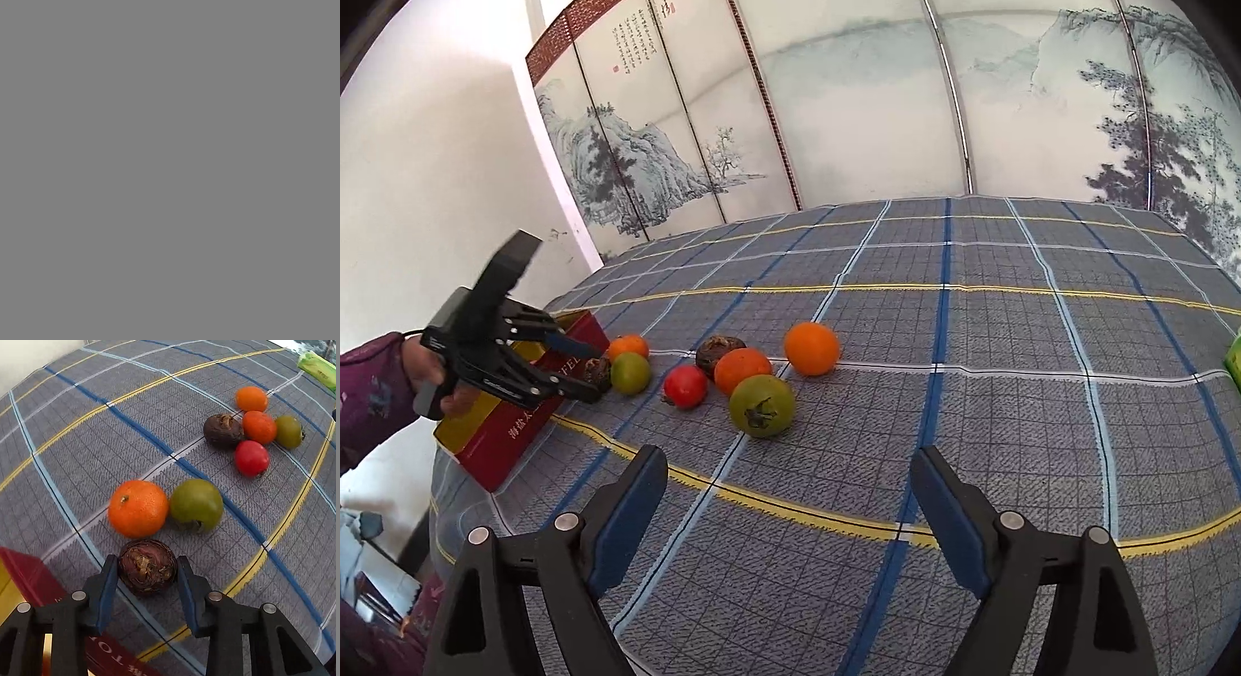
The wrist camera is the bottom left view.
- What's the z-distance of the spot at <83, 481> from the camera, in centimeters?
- 15.1 cm
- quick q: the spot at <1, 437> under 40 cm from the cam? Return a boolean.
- true
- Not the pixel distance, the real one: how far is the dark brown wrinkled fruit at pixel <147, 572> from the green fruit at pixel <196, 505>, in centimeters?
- 4.9 cm
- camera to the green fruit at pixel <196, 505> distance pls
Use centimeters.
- 11.2 cm
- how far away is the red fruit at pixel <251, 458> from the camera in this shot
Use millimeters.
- 135 mm
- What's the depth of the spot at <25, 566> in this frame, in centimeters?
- 9.3 cm
